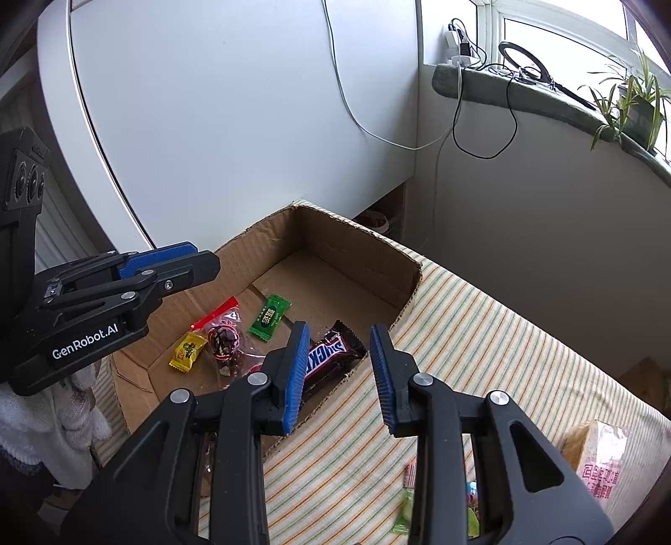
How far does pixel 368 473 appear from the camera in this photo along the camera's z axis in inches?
5.77

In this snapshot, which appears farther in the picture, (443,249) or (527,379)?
(443,249)

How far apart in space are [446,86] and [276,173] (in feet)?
1.388

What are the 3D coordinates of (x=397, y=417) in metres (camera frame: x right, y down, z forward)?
(0.018, 0.045, 0.065)

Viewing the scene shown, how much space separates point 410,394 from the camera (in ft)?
0.241

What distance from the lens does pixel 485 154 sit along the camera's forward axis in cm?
46.9

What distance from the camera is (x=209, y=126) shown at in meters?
0.246

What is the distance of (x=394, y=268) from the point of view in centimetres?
22.2

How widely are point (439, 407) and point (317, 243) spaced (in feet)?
0.783

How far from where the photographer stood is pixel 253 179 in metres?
0.333

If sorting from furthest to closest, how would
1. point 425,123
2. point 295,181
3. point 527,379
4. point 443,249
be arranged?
point 443,249, point 425,123, point 295,181, point 527,379

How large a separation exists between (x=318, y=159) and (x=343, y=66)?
6.66 inches

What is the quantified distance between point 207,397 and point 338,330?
0.493ft

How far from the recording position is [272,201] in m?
0.377

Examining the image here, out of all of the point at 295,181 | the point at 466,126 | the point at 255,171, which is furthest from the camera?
the point at 466,126

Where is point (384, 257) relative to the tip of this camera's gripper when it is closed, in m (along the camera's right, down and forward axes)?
(0.041, -0.043, 0.096)

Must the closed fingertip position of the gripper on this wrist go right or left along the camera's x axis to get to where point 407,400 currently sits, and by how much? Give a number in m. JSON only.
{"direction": "right", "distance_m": 0.021}

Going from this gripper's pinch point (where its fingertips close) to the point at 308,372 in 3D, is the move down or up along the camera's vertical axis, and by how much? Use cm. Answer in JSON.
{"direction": "down", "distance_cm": 4.6}

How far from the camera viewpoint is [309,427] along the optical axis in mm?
176

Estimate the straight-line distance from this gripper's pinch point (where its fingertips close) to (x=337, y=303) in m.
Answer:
0.123

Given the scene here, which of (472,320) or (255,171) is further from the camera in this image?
(255,171)

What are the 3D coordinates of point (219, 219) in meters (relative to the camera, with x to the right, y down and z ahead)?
(-0.159, -0.062, 0.323)

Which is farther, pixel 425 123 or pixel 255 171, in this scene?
pixel 425 123

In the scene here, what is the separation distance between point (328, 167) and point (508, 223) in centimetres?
43.7

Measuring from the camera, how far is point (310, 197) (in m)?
0.435

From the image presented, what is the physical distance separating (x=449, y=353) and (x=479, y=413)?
159mm

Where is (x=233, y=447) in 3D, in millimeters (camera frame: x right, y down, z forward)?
(-25, 44, 48)
